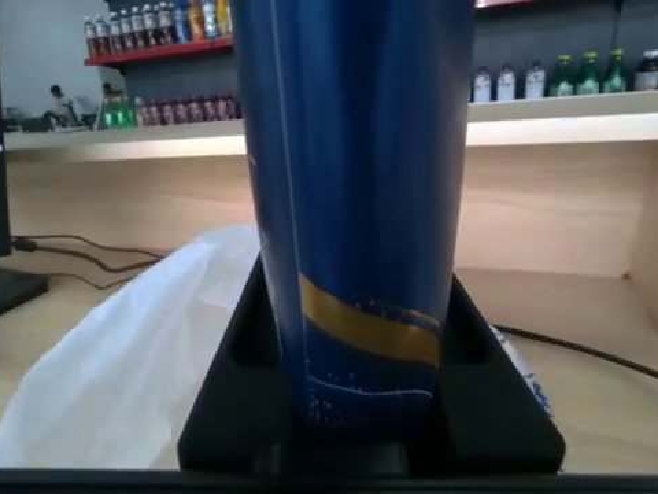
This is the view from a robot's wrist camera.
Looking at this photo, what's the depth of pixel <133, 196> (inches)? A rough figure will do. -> 24
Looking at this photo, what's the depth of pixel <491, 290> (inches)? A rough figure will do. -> 17
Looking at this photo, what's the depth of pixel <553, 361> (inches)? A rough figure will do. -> 13
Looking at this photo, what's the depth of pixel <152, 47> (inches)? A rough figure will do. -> 74
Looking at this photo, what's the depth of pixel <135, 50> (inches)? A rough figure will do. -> 74
